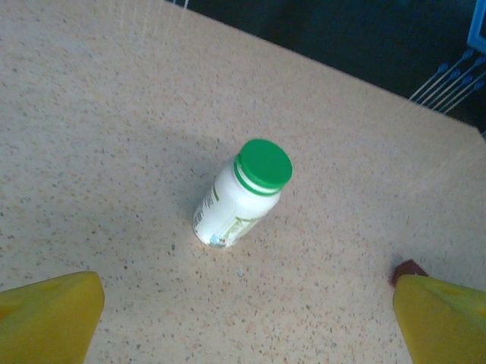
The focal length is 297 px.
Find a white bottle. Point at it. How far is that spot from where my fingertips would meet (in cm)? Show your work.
Where the fingertips would meet: at (246, 290), depth ≈ 9.3 cm
White bottle: at (245, 193), depth ≈ 20.3 cm
Ahead = object depth − fingertip depth = 20.3 − 9.3 = 11.0 cm
Right of the fingertips ≈ 0.0 cm
Down from the fingertips ≈ -2.6 cm
Distance = √(ahead² + right² + down²) = √(11.0² + 0.0² + (-2.6)²) = 11.3 cm
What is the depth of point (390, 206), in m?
0.41
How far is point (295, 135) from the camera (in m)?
0.41
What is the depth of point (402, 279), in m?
0.09
